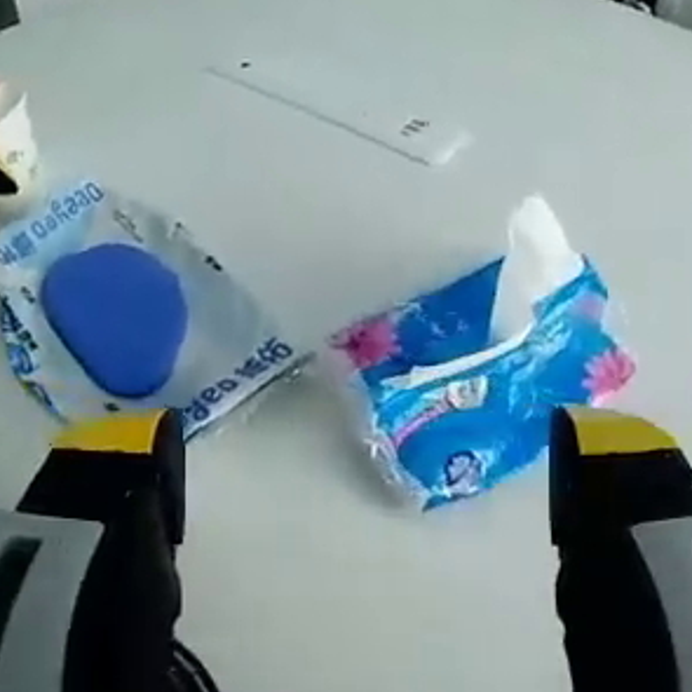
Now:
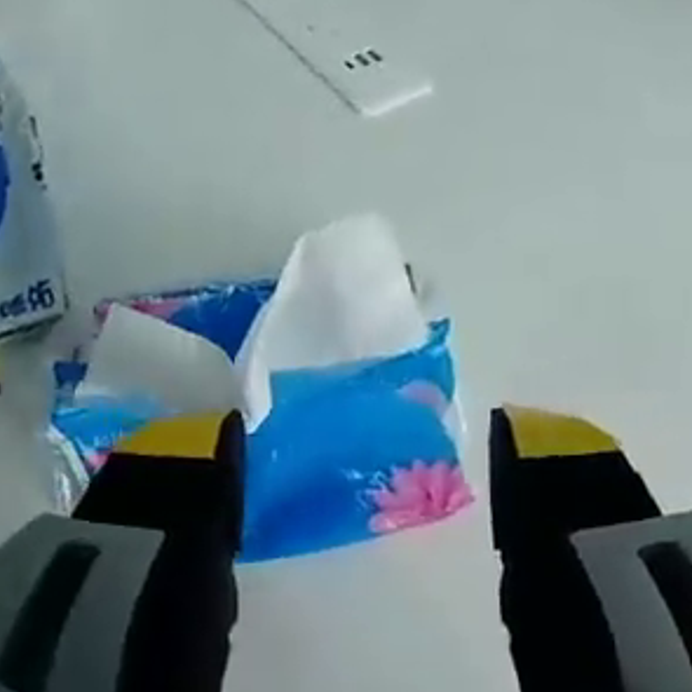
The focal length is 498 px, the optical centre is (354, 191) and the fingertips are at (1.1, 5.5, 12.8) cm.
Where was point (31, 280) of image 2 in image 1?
[256, 344]
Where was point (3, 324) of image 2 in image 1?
[257, 381]
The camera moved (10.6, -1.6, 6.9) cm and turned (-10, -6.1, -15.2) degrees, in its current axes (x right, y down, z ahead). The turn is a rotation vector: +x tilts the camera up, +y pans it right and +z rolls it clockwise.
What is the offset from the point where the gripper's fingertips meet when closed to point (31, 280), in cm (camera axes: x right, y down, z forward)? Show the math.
Match in image 1: (256, 344)
Lens distortion: too large to triangulate
Depth by eye ≈ 18.7 cm
Right of the camera ≈ -14.5 cm
Down from the camera ≈ 4.0 cm
Offset = (right, down, depth) − fingertips = (-14.5, 4.0, 18.7) − (1.1, 5.5, 12.8) = (-15.6, -1.5, 5.9) cm
Is that point where the fingertips would close? no
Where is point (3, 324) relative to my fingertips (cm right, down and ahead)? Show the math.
Match in image 1: (257, 381)
Lens distortion: too large to triangulate
Depth by eye ≈ 17.1 cm
Right of the camera ≈ -15.3 cm
Down from the camera ≈ 5.8 cm
Offset = (right, down, depth) − fingertips = (-15.3, 5.8, 17.1) − (1.1, 5.5, 12.8) = (-16.4, 0.3, 4.3) cm
Is that point where the fingertips would close? no
